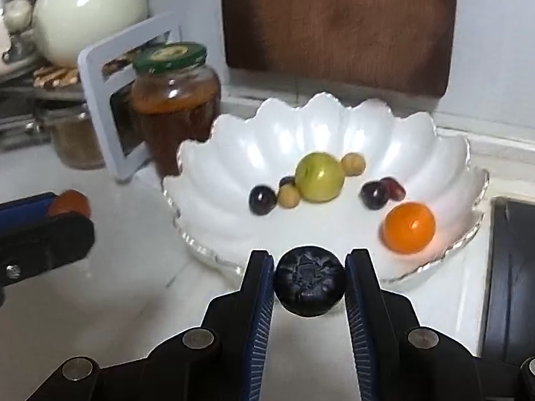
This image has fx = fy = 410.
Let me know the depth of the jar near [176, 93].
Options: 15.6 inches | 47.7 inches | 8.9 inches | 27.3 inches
15.6 inches

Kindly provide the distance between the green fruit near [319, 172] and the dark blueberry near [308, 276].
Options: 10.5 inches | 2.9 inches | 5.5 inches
10.5 inches

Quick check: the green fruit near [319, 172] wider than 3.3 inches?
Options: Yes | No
No

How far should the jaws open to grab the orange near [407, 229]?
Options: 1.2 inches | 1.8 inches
1.8 inches

